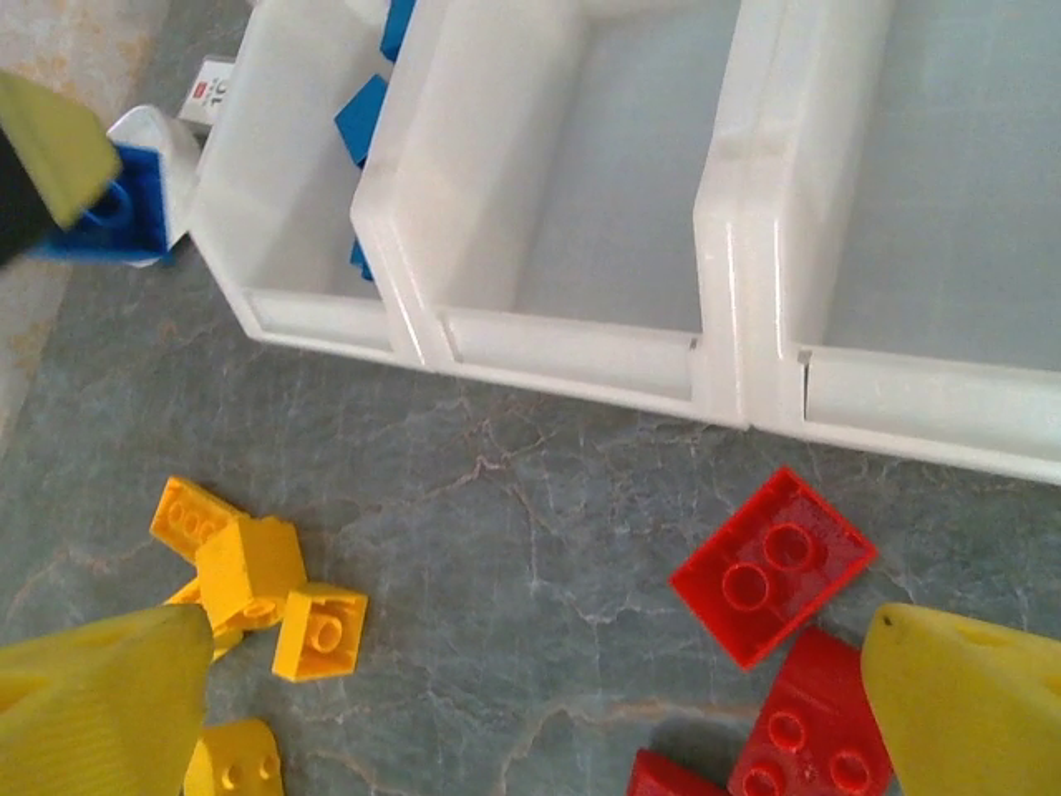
Input: Facing the camera, which way do I nudge the blue lego at (355, 123) so it gets nearer the red lego at (786, 551), my right or left?
Output: Left.
Input: After rotating the image 360 degrees, is the blue lego at (355, 123) on the left or right of the red lego at (786, 551)?
Output: Left.
Input: Would the blue lego at (355, 123) lead if the blue lego at (355, 123) and the red lego at (786, 551) got reeled in toward the camera together?
Output: No.
